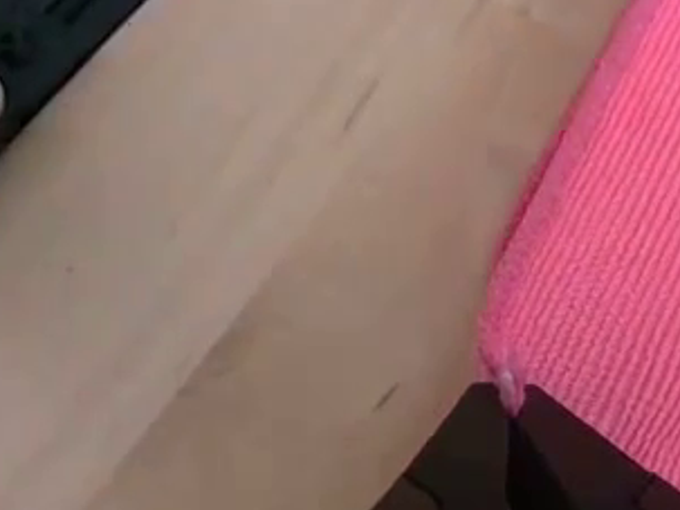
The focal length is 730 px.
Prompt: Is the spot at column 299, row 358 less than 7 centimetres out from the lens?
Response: No

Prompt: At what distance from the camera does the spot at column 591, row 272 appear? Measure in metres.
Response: It's roughly 0.129 metres from the lens.

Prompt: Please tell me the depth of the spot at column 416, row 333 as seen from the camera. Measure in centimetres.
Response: Looks like 13.1 centimetres.

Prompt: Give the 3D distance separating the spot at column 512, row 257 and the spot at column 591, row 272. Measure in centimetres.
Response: I get 1.5 centimetres.

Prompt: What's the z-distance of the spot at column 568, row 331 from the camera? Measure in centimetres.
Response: Approximately 12.6 centimetres.

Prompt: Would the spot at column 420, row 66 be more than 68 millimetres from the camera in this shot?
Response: Yes

